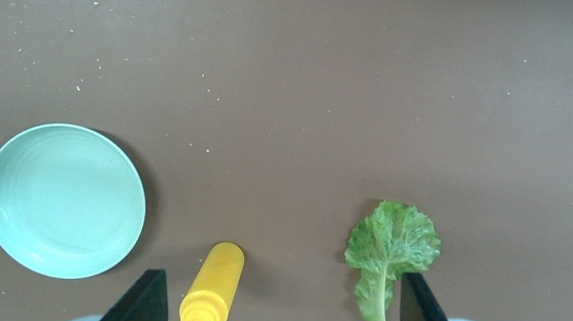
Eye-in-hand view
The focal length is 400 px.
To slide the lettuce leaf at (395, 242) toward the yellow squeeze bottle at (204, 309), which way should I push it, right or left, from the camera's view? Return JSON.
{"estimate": "left"}

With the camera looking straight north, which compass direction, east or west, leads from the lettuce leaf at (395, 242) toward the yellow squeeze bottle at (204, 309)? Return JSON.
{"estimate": "west"}

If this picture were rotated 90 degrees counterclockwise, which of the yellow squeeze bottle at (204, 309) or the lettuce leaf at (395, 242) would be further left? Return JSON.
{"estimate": "the lettuce leaf"}

